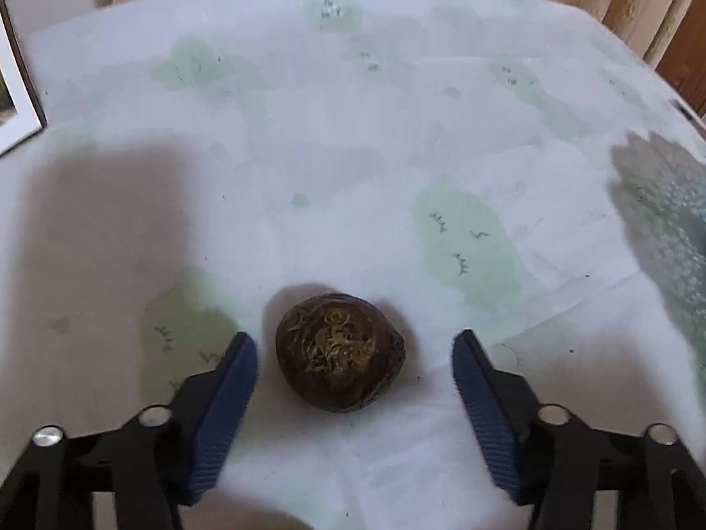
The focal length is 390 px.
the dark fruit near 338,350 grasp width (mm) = 40
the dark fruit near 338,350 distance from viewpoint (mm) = 117
